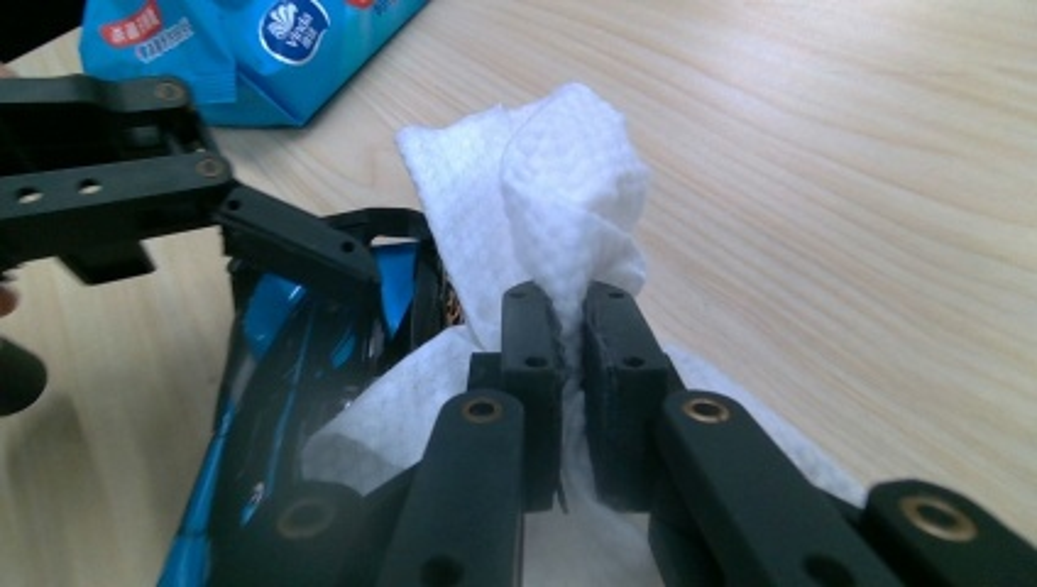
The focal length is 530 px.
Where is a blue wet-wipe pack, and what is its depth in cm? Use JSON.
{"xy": [265, 55], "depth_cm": 23.2}
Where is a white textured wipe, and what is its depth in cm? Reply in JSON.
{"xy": [531, 177], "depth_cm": 9.0}
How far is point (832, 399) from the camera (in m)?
0.134
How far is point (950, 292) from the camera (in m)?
0.143
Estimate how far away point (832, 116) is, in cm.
18.8
